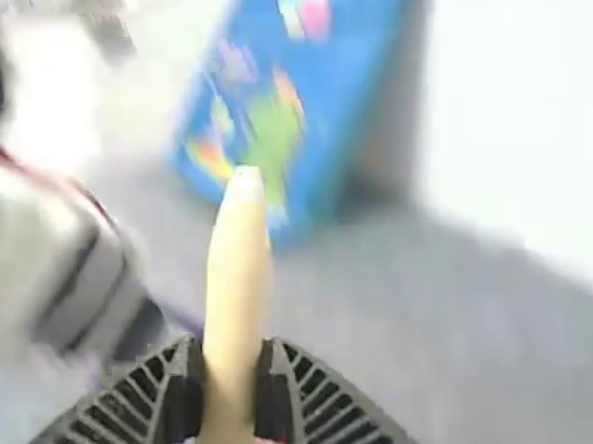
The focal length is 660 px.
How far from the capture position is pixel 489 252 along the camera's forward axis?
1.717 feet

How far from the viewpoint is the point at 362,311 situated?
0.472m

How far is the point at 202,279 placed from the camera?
50.6 cm

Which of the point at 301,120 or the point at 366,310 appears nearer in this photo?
the point at 366,310

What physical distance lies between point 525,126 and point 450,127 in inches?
2.77

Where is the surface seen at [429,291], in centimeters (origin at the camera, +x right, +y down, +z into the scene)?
(9.8, 5.1, 48.8)

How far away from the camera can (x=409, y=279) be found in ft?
1.640

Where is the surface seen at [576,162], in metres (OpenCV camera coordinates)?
(0.212, -0.045, 0.512)

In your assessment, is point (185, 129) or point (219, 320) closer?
point (219, 320)

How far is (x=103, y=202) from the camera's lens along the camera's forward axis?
601mm

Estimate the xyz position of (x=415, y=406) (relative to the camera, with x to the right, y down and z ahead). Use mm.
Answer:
(72, 112, 404)

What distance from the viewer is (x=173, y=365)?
117mm

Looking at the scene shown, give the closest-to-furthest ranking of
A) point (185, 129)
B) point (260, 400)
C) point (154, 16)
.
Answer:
point (260, 400)
point (185, 129)
point (154, 16)

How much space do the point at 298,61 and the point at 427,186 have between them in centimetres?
16.7

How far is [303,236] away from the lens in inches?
21.57

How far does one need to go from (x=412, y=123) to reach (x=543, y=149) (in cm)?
12.5

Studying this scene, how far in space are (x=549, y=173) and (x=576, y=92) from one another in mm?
69

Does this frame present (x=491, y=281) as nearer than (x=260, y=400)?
No

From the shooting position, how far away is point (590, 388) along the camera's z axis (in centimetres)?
41.4

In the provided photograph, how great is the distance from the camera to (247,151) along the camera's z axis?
591mm

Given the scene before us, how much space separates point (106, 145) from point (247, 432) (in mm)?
607

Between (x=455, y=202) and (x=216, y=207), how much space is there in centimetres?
21.2

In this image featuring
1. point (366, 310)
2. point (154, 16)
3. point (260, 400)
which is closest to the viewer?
point (260, 400)
